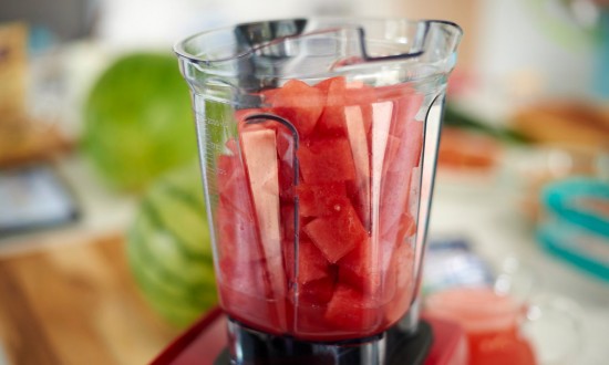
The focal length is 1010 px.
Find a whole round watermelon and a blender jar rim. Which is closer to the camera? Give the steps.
Whole round watermelon: pixel (174, 248), depth: about 88.4 cm
Blender jar rim: pixel (321, 30), depth: about 69.0 cm
Depths: 69.0 < 88.4
Closer to the camera: blender jar rim
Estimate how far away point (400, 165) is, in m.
0.663
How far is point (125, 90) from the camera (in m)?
1.205
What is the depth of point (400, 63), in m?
0.669
